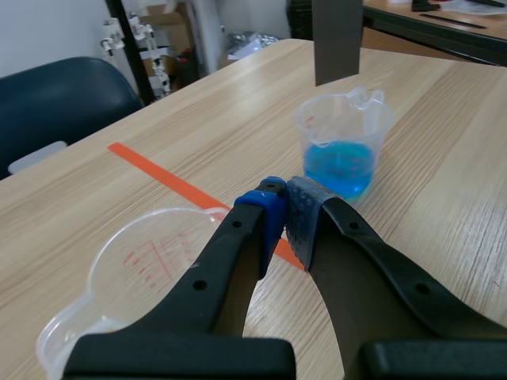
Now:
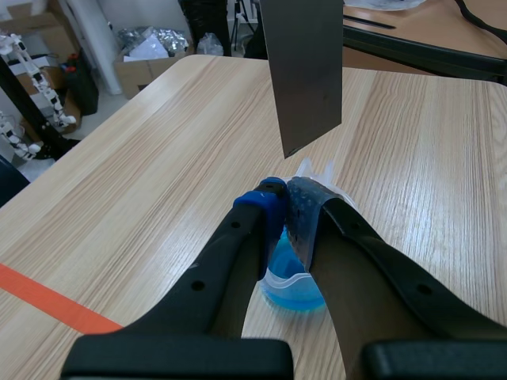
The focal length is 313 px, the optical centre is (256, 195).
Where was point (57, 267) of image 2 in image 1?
[159, 152]
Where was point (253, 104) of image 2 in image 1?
hidden
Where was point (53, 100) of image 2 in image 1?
[164, 83]
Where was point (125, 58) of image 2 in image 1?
[229, 57]
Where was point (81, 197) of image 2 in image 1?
[183, 117]
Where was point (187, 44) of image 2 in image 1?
hidden
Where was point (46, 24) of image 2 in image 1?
[172, 21]
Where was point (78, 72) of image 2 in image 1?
[188, 64]
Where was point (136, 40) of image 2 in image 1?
[242, 43]
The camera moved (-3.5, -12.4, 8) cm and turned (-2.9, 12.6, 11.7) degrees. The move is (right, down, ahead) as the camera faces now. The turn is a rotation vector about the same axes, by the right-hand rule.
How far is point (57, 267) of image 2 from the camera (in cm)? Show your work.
Match in image 1: (159, 152)
Lens distortion: small
Corrected for the turn = (159, 152) rotated by (2.9, -12.6, -11.7) degrees = (66, 161)
Parallax in y = 161 - 267 = -106 px
Pixels from centre = 161 - 195 = -34 px
Depth = (focal length * move down - pixels from centre * move ahead) / parallax = (313 * (-12.4) - (-34) * 8) / (-106) = (-3881.2 - (-272)) / (-106) = -3609.2 / (-106) = 34.0 cm
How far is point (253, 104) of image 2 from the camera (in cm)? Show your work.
Match in image 1: hidden, so can't triangulate
Depth by eye ~ 52.7 cm
